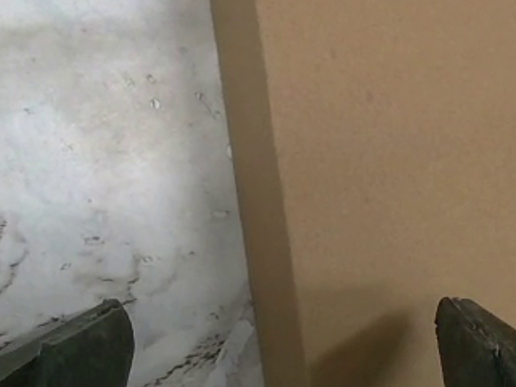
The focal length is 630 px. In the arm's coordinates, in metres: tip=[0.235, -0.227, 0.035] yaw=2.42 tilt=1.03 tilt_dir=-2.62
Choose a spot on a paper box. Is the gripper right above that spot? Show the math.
Paper box: at (421, 145)
Going straight down, the gripper lands at: (284, 313)
Offset right in the image ≈ 0.035 m
Offset up in the image ≈ 0.042 m
Image right, in the arm's axes = (cos(yaw), sin(yaw)) = (cos(2.42), sin(2.42)) = (-0.751, 0.661)
Image up, in the arm's axes = (-sin(yaw), cos(yaw)) = (-0.661, -0.751)
Move = offset right · image right + offset up · image up = 0.035 · (-0.751, 0.661) + 0.042 · (-0.661, -0.751) = (-0.054, -0.008) m
Target = tip + move = (0.235, -0.227) + (-0.054, -0.008) = (0.181, -0.235) m
Length of the move = √((-0.054)² + (-0.008)²) = 0.055 m
Lined up (within 0.02 m)? 0.055 ≥ 0.02, so no
